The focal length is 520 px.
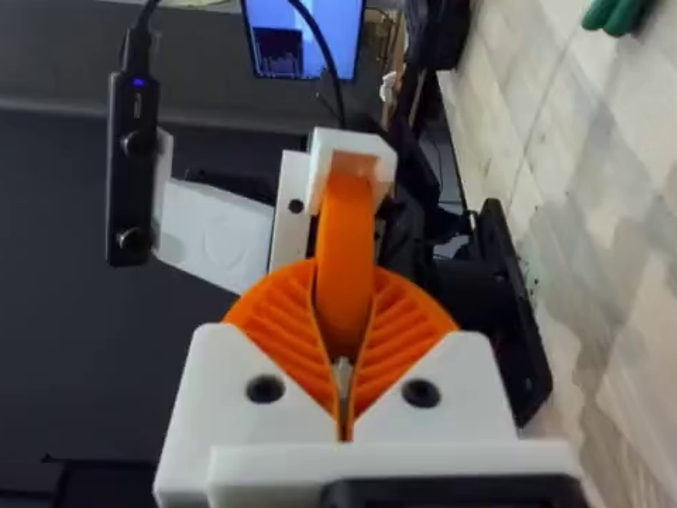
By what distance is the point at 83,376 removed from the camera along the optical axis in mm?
2144

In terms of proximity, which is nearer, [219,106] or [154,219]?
[154,219]

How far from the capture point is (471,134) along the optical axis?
598mm

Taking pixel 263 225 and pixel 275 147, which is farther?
pixel 275 147

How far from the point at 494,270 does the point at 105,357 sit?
7.036 ft

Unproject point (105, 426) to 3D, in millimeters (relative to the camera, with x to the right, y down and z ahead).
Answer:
(-916, 678, 2005)

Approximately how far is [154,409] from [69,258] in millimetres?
987

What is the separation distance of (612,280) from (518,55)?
26.3 centimetres

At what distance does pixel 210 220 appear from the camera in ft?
1.041

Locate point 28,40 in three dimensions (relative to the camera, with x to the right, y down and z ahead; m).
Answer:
(-1.869, -1.292, 3.036)

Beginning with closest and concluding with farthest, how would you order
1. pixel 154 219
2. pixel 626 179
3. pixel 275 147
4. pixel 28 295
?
pixel 626 179, pixel 154 219, pixel 28 295, pixel 275 147

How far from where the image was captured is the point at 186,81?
3.312 m

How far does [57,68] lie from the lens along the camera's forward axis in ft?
10.329

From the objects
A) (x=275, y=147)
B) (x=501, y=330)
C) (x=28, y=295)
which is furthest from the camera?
(x=275, y=147)

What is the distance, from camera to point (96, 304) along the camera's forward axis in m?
2.386

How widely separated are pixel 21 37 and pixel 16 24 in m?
0.073

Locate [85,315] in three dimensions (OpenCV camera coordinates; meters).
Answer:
(-1.164, 0.282, 2.341)

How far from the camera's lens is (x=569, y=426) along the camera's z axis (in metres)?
0.341

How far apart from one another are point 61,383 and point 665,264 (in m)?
2.338

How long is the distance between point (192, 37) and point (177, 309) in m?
1.784

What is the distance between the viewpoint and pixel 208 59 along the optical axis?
324.6 centimetres

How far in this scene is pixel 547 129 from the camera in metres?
0.404

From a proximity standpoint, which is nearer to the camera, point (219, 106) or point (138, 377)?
point (138, 377)
